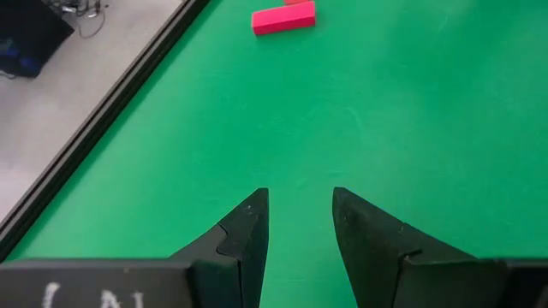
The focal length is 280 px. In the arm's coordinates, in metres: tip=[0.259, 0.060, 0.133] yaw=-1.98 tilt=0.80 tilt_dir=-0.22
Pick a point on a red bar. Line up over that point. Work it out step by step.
Red bar: pixel (284, 18)
Spot straight below the gripper: (321, 247)
Gap right in the image ≈ -0.024 m
Gap up in the image ≈ 0.254 m
Image right, in the arm's axes = (cos(yaw), sin(yaw)) = (cos(-1.98), sin(-1.98)) = (-0.398, -0.917)
Image up, in the arm's axes = (-sin(yaw), cos(yaw)) = (0.917, -0.398)
Move = gap right × image right + gap up × image up = -0.024 × (-0.398, -0.917) + 0.254 × (0.917, -0.398) = (0.242, -0.079) m
Target = tip + move = (0.259, 0.060) + (0.242, -0.079) = (0.501, -0.019) m
Length of the move = √(0.242² + (-0.079)²) = 0.255 m
Already lined up (within 0.02 m)? 0.255 ≥ 0.02, so no
